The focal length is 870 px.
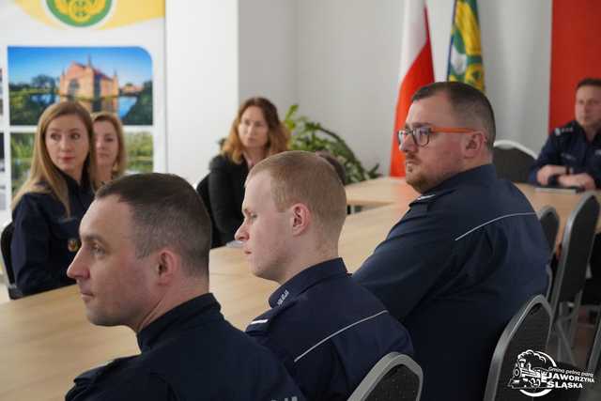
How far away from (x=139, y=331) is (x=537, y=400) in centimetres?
113

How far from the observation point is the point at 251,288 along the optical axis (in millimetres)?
2830

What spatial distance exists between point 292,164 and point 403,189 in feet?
12.7

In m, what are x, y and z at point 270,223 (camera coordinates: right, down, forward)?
(-0.06, 0.05, 1.78)

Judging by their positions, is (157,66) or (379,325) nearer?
(379,325)

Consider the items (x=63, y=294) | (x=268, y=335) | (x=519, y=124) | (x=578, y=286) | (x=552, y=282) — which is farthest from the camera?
(x=519, y=124)

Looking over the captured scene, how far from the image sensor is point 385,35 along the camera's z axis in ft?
24.7

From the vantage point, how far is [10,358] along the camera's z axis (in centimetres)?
210

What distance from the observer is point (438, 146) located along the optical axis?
8.18ft

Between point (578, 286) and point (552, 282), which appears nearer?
point (578, 286)

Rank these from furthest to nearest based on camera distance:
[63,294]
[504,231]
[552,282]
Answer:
[552,282] > [63,294] > [504,231]

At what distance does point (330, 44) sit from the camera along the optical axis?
7.77m

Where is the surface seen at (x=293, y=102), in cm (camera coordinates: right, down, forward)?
(-6, -89, 792)

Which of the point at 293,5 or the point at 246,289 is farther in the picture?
the point at 293,5

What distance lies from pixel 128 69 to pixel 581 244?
3110 mm

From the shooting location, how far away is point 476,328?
2.12m

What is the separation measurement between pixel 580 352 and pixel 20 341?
337cm

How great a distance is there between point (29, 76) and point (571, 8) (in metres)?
4.12

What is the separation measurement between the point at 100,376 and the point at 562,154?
4837 millimetres

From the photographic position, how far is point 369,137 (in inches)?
305

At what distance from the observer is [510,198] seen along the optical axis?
2.37 meters

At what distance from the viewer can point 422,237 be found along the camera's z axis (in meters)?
2.21

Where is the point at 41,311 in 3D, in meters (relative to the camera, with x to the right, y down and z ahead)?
(-0.77, 0.33, 2.57)
